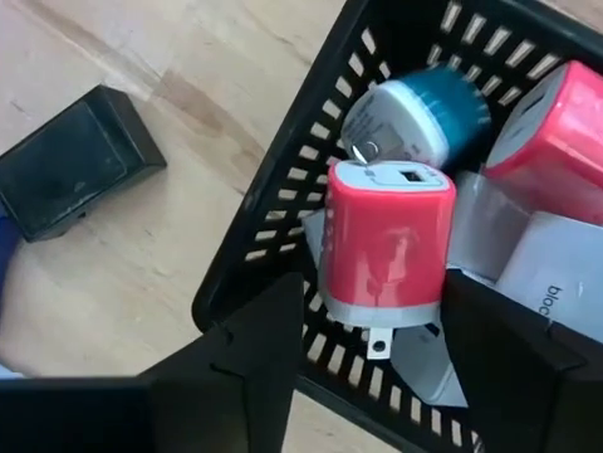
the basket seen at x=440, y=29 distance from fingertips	8 cm
